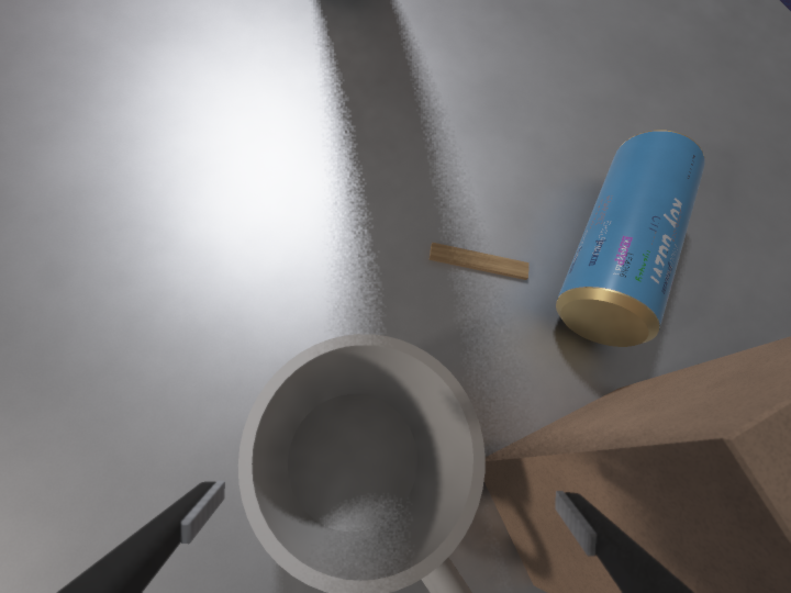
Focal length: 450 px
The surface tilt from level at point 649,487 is 90 deg.
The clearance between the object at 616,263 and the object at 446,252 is 2 centimetres.
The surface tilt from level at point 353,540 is 80 deg.
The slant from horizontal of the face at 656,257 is 9 deg.
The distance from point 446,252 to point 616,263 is 9 centimetres.
